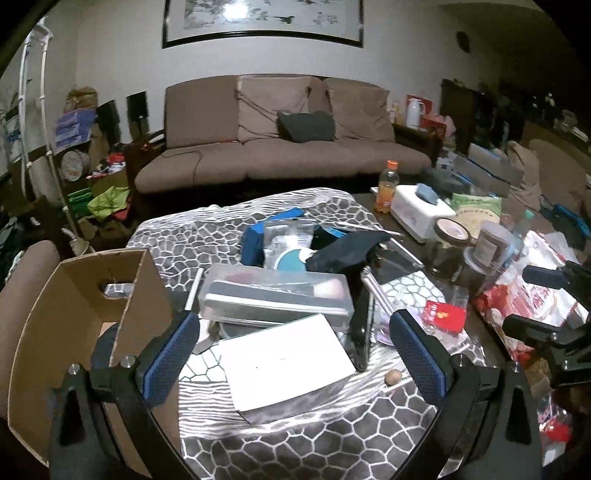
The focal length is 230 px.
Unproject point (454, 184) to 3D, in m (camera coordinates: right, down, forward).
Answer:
(0.598, -0.238, 0.681)

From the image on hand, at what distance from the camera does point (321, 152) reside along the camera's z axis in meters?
1.187

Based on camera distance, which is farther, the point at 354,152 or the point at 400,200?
the point at 354,152

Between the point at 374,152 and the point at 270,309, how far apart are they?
1311 mm

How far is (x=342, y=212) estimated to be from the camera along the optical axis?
624 mm

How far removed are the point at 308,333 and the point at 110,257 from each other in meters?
0.278

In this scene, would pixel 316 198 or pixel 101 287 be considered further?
pixel 316 198

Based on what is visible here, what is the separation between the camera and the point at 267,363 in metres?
0.198

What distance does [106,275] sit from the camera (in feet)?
0.831

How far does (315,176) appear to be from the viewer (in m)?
1.176

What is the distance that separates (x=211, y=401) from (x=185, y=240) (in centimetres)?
38.4

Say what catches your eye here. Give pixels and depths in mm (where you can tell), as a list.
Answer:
- brown cardboard container [74, 318]
- white tissue box [406, 211]: 557 mm
- flat white rectangular box [284, 364]: 198 mm

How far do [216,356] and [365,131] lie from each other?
1.750 m

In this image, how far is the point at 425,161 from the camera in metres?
1.314

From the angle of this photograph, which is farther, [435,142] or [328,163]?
[435,142]

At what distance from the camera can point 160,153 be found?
1271 millimetres

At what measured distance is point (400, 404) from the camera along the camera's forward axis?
0.765 ft

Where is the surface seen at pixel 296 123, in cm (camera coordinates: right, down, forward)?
(1.1, -79.1, 130.7)
